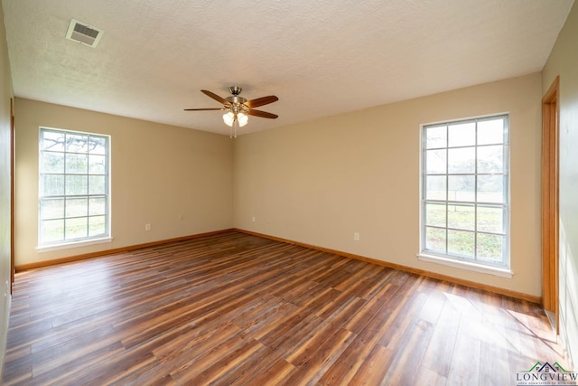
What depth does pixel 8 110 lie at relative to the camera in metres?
2.45

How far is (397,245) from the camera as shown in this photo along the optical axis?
379 centimetres

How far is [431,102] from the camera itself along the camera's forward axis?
3.45 metres

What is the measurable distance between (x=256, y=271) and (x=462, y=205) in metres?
3.12

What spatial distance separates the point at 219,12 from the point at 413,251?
3.80m

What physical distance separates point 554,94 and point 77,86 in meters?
5.56

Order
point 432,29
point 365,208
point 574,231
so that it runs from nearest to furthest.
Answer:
point 574,231, point 432,29, point 365,208

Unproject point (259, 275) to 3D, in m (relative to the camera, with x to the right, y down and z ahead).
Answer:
(-0.43, 1.21, 3.49)

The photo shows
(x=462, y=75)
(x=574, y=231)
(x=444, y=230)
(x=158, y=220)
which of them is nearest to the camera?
(x=574, y=231)

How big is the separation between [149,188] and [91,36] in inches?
137

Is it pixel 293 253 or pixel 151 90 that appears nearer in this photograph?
pixel 151 90

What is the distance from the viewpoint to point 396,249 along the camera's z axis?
3.80 metres

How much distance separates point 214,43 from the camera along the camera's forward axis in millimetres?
2211

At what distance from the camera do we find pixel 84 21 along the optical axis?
1.91m

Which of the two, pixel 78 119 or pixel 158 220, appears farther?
pixel 158 220

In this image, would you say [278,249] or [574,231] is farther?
[278,249]

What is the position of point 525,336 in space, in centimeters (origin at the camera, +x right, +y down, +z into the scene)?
(212, 129, 212)

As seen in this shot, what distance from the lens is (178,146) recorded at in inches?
215

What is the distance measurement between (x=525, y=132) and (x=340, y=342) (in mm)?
3169

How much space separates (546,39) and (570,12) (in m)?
0.41

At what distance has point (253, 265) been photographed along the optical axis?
154 inches

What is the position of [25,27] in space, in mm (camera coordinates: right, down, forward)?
(-2206, -1385, 1985)

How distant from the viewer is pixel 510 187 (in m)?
2.90
